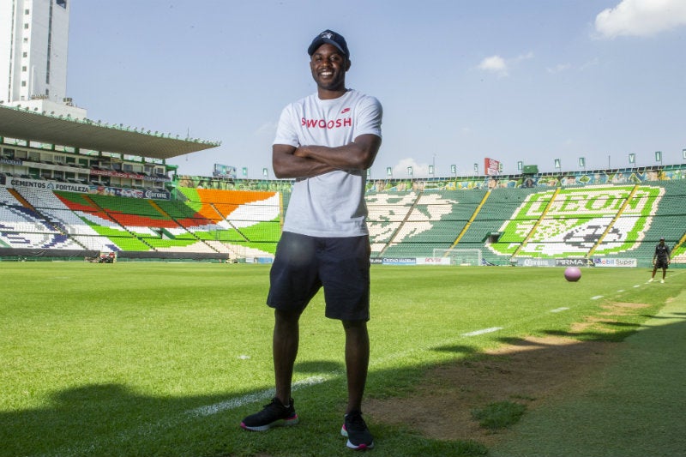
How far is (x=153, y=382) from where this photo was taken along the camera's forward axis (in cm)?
428

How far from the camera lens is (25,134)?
5456cm

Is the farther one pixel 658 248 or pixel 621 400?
pixel 658 248

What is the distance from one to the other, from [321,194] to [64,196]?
63.3 metres

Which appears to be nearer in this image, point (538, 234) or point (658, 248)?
point (658, 248)

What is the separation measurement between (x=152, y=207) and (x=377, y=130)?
65846 millimetres

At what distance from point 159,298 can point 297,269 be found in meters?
9.47

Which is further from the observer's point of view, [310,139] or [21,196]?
[21,196]

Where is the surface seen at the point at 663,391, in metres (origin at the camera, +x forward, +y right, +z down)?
(4.13, 2.45, 1.25)

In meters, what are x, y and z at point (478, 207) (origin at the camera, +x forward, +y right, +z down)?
(67.50, 17.01, -2.68)

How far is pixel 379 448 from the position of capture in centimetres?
293

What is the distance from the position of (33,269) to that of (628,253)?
48.6 meters

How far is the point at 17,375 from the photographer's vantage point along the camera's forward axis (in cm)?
446

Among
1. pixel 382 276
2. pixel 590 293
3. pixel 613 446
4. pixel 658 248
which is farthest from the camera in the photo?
pixel 382 276

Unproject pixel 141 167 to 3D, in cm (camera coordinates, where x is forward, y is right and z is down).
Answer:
(6831, -2547, -771)

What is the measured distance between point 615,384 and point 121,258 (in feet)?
177

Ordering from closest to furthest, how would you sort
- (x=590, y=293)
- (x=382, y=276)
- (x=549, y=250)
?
(x=590, y=293) < (x=382, y=276) < (x=549, y=250)

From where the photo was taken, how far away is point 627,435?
10.1 feet

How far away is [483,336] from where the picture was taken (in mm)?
6898

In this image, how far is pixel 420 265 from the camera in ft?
174

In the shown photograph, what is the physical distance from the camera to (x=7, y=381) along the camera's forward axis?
14.1 feet

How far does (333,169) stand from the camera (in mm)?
3381

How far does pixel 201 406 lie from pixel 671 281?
2278 cm
